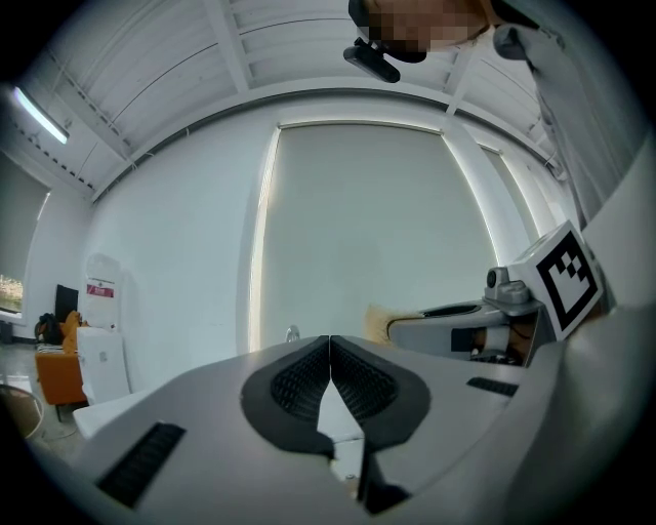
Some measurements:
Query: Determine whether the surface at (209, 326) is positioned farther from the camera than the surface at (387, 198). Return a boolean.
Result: False
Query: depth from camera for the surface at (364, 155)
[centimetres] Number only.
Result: 97.6
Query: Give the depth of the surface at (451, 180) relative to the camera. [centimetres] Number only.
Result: 92.3
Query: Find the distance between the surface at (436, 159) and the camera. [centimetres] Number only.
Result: 99.1
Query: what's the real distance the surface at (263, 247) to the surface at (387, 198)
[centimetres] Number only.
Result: 76.7
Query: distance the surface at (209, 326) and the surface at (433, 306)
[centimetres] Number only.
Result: 103.2
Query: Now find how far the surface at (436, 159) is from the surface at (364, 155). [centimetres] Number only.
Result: 63.9
